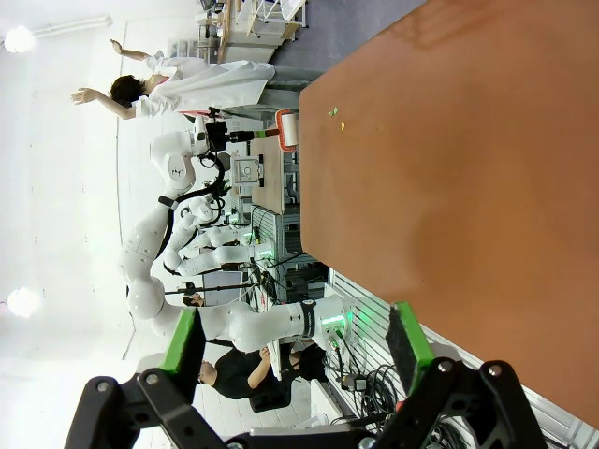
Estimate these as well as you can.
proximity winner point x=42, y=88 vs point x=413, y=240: Point x=413, y=240
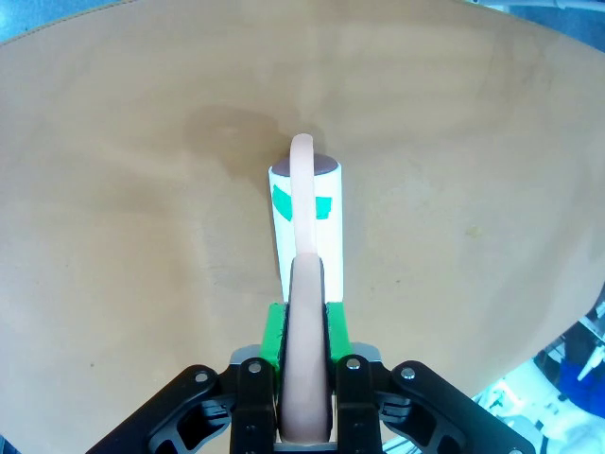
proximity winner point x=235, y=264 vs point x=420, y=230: Point x=235, y=264
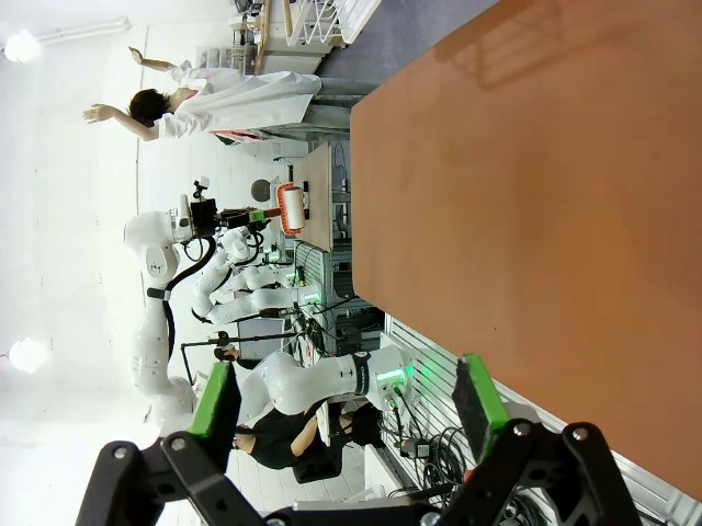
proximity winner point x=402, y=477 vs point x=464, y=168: Point x=464, y=168
